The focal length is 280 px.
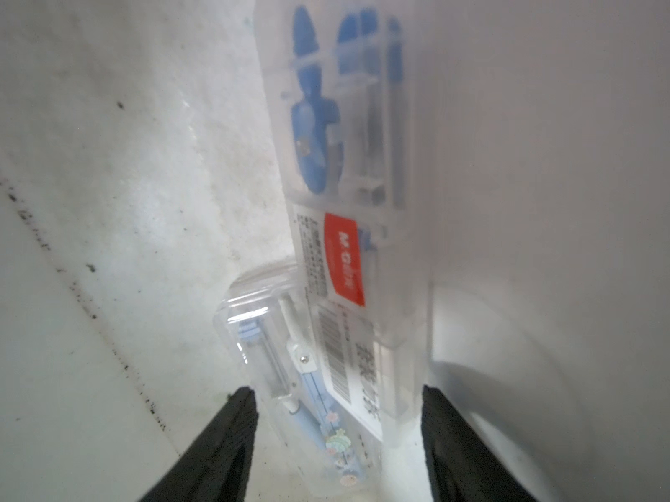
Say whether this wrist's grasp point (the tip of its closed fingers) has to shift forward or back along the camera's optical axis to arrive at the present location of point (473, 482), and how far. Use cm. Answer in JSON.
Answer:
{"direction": "back", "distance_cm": 3.4}

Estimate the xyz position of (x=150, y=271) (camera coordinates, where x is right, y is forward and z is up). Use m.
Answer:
(-0.080, 0.123, -0.008)

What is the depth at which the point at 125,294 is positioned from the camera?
5.02 inches

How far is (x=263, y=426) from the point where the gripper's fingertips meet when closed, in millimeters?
108

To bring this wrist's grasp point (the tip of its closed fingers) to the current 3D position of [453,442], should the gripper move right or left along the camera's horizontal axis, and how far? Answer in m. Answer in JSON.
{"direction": "right", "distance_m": 0.028}

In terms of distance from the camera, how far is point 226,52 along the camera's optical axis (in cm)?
8.6

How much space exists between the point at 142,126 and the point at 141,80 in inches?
0.54

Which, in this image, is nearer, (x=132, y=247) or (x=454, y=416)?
(x=454, y=416)

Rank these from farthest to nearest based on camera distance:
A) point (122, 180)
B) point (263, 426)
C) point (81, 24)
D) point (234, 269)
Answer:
point (263, 426), point (234, 269), point (122, 180), point (81, 24)

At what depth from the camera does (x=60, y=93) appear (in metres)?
0.091

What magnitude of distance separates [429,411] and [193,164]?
112mm

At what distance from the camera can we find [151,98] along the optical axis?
0.092m

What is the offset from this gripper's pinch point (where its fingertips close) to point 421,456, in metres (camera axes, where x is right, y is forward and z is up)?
(0.038, 0.031, -0.037)

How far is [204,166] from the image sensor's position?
0.340ft

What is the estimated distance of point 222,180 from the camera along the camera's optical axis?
0.106 meters

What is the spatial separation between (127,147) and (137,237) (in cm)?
3.4

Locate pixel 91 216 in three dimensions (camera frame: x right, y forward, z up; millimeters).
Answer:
(-95, 111, 13)

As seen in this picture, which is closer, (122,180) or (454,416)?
(454,416)

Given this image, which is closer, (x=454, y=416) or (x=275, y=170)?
(x=454, y=416)

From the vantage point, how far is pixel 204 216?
114 mm

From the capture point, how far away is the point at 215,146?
0.100 m

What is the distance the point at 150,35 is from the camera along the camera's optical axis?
85mm

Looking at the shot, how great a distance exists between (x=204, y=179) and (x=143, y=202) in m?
0.026

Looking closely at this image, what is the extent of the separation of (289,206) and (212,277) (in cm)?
5.9

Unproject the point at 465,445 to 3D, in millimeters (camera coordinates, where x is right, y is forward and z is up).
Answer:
(32, 69, -44)

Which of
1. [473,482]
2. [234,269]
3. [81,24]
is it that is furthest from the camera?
[234,269]

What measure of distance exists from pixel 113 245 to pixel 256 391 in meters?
0.097
